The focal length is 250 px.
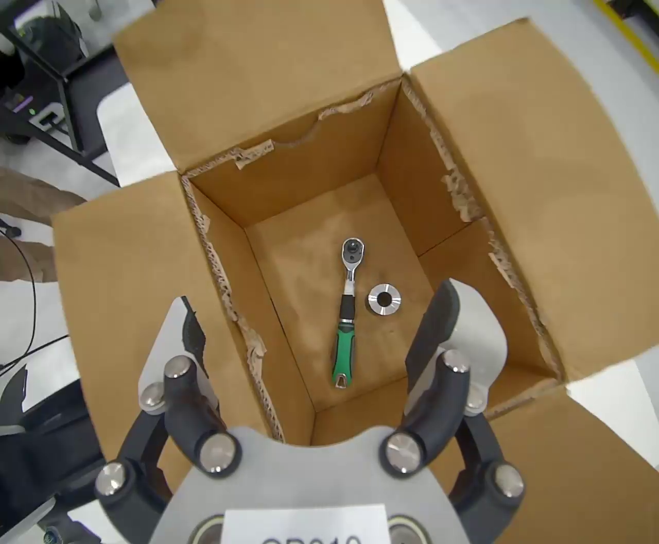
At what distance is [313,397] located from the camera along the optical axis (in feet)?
1.106

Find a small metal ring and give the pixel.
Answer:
(385, 300)

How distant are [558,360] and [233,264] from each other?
305 mm

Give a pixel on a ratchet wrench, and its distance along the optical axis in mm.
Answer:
(347,313), 335 mm

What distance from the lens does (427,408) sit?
6.6 cm

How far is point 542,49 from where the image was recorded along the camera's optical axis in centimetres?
20.6

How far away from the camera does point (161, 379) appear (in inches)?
3.11

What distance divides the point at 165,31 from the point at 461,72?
0.269 metres

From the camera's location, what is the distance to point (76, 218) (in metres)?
0.212

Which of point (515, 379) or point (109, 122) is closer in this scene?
point (515, 379)

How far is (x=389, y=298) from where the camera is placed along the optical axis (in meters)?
0.341

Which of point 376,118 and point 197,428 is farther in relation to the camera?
point 376,118

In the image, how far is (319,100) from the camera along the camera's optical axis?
229 millimetres

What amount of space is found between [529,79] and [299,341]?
37.9 cm

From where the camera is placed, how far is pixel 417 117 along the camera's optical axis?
0.231m

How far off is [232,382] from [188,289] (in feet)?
0.276

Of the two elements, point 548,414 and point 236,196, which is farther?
point 236,196

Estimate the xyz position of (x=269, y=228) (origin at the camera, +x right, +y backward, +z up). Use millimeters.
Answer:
(-86, -371, 63)

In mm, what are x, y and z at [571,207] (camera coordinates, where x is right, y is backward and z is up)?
(202, -193, 53)
